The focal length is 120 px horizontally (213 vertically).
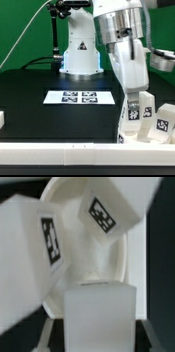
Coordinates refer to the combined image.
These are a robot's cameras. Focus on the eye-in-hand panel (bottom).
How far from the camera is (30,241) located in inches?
2.92

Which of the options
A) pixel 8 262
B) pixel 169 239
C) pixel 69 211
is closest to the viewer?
pixel 8 262

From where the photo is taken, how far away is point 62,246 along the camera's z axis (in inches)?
4.90

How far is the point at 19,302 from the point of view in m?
0.071

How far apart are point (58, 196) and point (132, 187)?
9.9cm

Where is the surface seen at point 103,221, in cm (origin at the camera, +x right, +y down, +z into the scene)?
(1.2, -1.9, 10.1)

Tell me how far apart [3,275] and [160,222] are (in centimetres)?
17.9

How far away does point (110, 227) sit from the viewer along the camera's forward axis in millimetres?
100

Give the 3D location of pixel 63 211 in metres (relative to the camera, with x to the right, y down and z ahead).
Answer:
(-0.030, -0.035, 0.149)

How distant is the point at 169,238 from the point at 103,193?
0.137m

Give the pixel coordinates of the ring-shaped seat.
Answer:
(78, 232)

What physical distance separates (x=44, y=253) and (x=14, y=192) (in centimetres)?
9.7

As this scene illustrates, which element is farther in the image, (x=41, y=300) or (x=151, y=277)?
(x=151, y=277)

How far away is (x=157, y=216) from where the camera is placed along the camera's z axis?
16.7 centimetres

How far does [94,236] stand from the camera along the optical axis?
0.129 m

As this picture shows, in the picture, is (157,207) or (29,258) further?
(157,207)

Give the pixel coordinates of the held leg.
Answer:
[98,316]

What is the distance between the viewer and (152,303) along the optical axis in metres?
0.176

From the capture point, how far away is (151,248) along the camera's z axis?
0.558 feet
